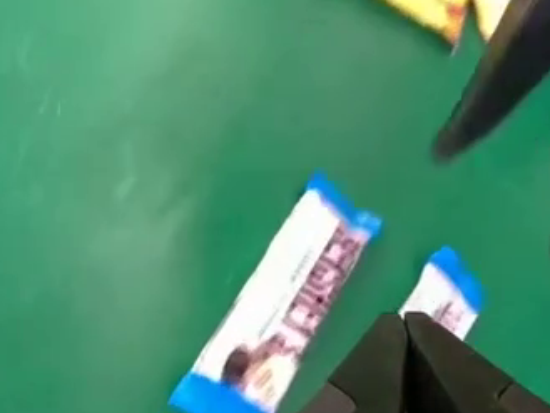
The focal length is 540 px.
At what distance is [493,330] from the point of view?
0.713 ft

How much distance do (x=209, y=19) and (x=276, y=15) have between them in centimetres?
2.7

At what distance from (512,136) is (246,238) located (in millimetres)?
145

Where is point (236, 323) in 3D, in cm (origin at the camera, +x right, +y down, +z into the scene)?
(-1.2, 3.7, 17.3)

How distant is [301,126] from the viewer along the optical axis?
0.21 meters

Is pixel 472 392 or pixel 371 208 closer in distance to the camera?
pixel 472 392

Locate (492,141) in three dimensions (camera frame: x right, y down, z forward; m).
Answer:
(0.102, -0.031, 0.245)

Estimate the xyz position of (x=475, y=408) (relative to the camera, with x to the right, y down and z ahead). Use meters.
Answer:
(0.024, 0.025, 0.062)

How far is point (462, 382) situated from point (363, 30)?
19.1 centimetres

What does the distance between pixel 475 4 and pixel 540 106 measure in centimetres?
6.1

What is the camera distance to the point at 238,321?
6.82 inches

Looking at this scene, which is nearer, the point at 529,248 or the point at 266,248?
the point at 266,248

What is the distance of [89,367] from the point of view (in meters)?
0.16

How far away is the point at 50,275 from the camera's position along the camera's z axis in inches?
6.57

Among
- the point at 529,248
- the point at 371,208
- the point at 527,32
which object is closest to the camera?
the point at 527,32

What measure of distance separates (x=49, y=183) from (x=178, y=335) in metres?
0.06

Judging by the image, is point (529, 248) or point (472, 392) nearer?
point (472, 392)

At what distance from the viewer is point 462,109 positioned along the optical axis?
0.12 metres

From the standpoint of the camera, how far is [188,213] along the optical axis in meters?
0.19

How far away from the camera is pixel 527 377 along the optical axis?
218 mm

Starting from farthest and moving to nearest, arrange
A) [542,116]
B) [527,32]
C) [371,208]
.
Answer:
1. [542,116]
2. [371,208]
3. [527,32]

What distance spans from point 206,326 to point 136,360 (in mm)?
23

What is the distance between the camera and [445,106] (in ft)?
0.79
